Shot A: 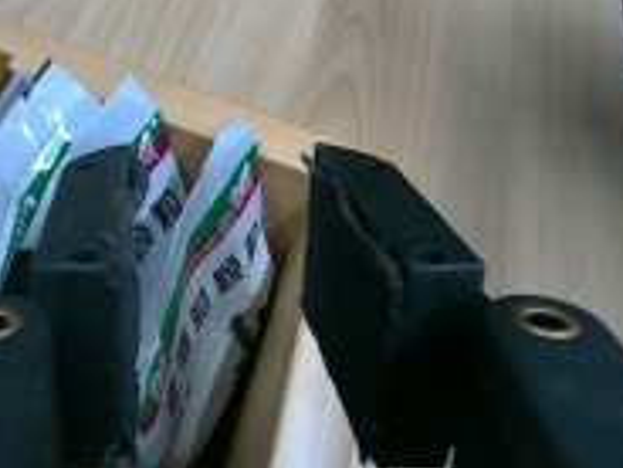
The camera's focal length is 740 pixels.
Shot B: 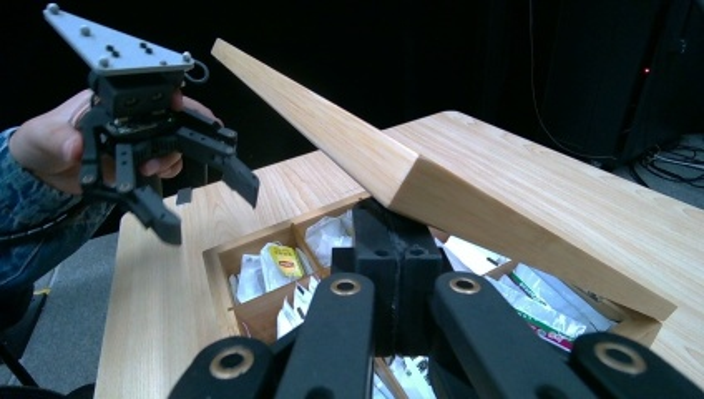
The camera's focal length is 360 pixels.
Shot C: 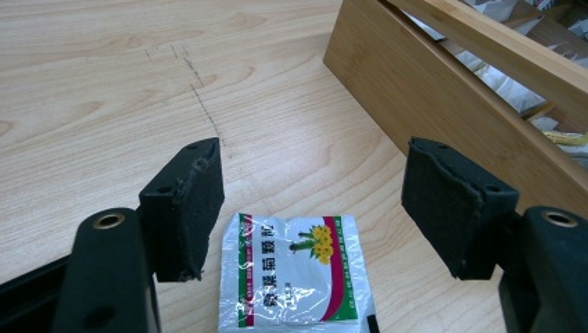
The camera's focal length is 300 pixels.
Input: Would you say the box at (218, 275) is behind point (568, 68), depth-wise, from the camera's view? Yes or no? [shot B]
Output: No
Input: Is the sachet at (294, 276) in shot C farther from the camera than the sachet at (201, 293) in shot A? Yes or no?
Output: Yes
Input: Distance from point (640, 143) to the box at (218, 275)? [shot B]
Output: 178.7 centimeters
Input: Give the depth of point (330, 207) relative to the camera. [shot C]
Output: 19.6 centimeters
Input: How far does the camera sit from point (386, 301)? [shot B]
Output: 7.8 centimeters
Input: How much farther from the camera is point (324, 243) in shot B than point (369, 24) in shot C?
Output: 9.7 centimeters
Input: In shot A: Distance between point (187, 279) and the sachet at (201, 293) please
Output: 0.7 centimeters
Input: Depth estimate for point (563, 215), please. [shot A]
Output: 27.3 centimeters
